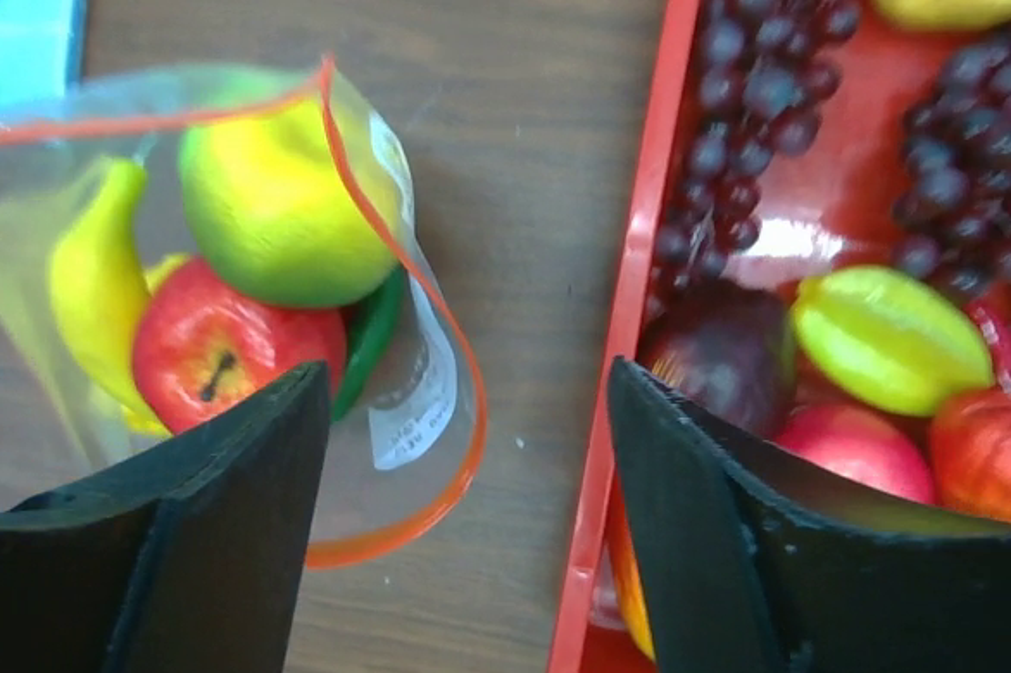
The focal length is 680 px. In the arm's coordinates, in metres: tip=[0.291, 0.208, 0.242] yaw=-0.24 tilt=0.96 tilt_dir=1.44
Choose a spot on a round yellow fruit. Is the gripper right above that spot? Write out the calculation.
Round yellow fruit: pixel (276, 223)
Spot straight below the gripper: (535, 354)
Offset right in the image ≈ -0.062 m
Offset up in the image ≈ 0.042 m
Image right, in the arm's axes = (cos(yaw), sin(yaw)) = (cos(-0.24), sin(-0.24)) = (0.971, -0.238)
Image up, in the arm's axes = (-sin(yaw), cos(yaw)) = (0.238, 0.971)
Move = offset right · image right + offset up · image up = -0.062 · (0.971, -0.238) + 0.042 · (0.238, 0.971) = (-0.050, 0.056) m
Target = tip + move = (0.291, 0.208) + (-0.050, 0.056) = (0.241, 0.264) m
Distance to move = √((-0.050)² + 0.056²) = 0.075 m
Lined up (within 0.02 m)? 0.075 ≥ 0.02, so no
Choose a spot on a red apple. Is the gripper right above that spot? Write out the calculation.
Red apple: pixel (851, 442)
Spot straight below the gripper: (535, 354)
Offset right in the image ≈ 0.142 m
Offset up in the image ≈ -0.036 m
Image right, in the arm's axes = (cos(yaw), sin(yaw)) = (cos(-0.24), sin(-0.24)) = (0.971, -0.238)
Image up, in the arm's axes = (-sin(yaw), cos(yaw)) = (0.238, 0.971)
Move = offset right · image right + offset up · image up = 0.142 · (0.971, -0.238) + (-0.036) · (0.238, 0.971) = (0.129, -0.069) m
Target = tip + move = (0.291, 0.208) + (0.129, -0.069) = (0.420, 0.139) m
Distance to move = √(0.129² + (-0.069)²) = 0.146 m
Lined up (within 0.02 m)? 0.146 ≥ 0.02, so no
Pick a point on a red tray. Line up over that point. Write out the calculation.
Red tray: pixel (828, 197)
Spot straight below the gripper: (535, 354)
Offset right in the image ≈ 0.156 m
Offset up in the image ≈ 0.083 m
Image right, in the arm's axes = (cos(yaw), sin(yaw)) = (cos(-0.24), sin(-0.24)) = (0.971, -0.238)
Image up, in the arm's axes = (-sin(yaw), cos(yaw)) = (0.238, 0.971)
Move = offset right · image right + offset up · image up = 0.156 · (0.971, -0.238) + 0.083 · (0.238, 0.971) = (0.171, 0.043) m
Target = tip + move = (0.291, 0.208) + (0.171, 0.043) = (0.462, 0.251) m
Distance to move = √(0.171² + 0.043²) = 0.176 m
Already lined up (within 0.02 m)? 0.176 ≥ 0.02, so no
